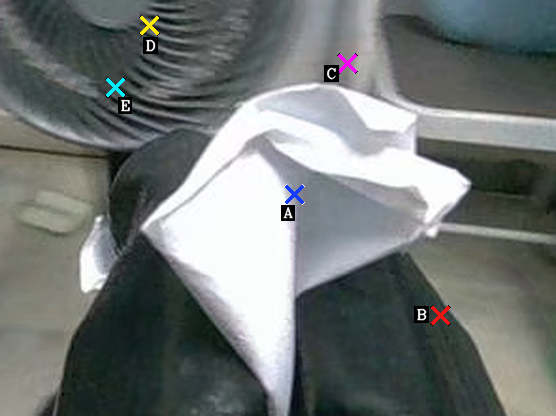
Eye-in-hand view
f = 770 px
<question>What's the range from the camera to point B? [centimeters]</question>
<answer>7.2</answer>
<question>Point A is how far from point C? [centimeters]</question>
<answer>130.1</answer>
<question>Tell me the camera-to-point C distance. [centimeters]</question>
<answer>133.5</answer>
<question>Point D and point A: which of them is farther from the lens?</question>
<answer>point D</answer>
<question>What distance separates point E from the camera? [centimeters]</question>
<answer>54.5</answer>
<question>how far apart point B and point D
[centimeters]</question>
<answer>47.3</answer>
